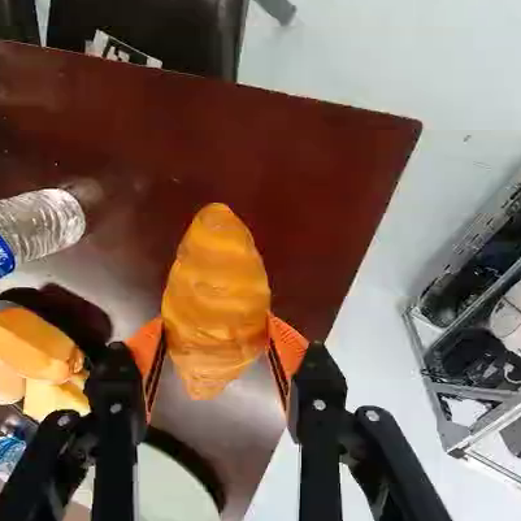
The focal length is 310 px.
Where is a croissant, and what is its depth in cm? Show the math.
Position in the image: (216, 299)
Opposite edges: (163, 301), (269, 301)
Apparent span = 269 - 163 = 106 px
Physical span ~ 6.0 cm
Depth = focal length * physical span / apparent span = 310 * 6.0 / 106 = 17.5 cm
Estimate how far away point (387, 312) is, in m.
1.04
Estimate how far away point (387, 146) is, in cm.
22.5
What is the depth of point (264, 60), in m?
0.87
